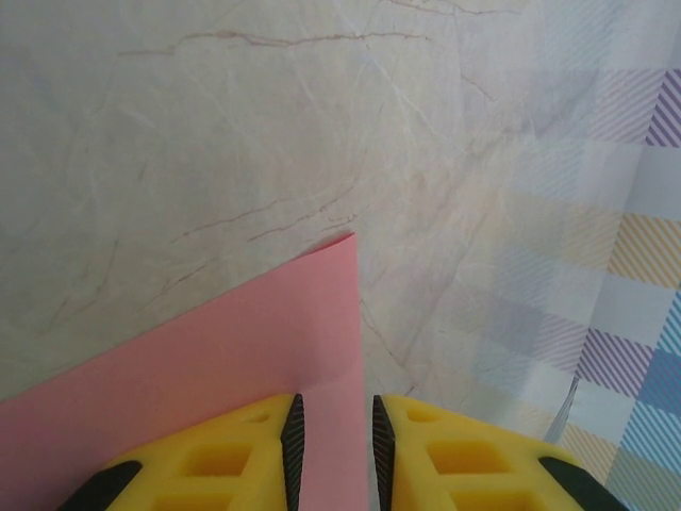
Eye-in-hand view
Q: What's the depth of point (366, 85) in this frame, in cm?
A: The depth is 8.5 cm.
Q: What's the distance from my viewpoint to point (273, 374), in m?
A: Somewhere near 0.088 m.
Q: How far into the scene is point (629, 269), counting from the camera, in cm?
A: Point (629, 269) sits about 57.0 cm away.
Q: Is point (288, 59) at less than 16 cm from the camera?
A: yes
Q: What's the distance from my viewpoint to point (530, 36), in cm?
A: About 14.2 cm from the camera.
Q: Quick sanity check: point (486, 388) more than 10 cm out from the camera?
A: yes
